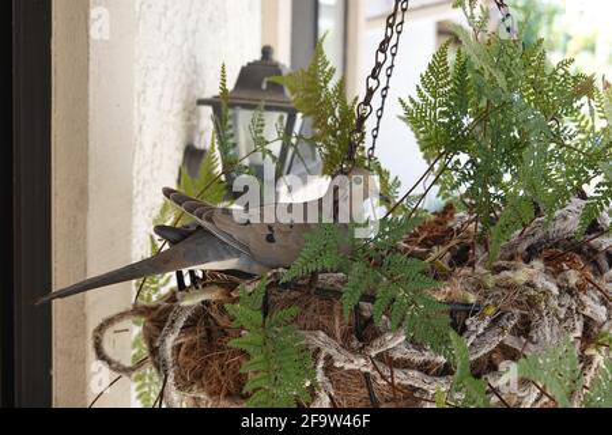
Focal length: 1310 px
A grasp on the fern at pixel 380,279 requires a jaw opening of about 9 centimetres.
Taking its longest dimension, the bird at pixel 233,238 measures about 28 centimetres.
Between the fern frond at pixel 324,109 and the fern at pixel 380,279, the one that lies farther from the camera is the fern frond.
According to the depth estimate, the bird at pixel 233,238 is 105 centimetres from the camera.
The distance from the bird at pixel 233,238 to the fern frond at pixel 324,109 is 16 centimetres.
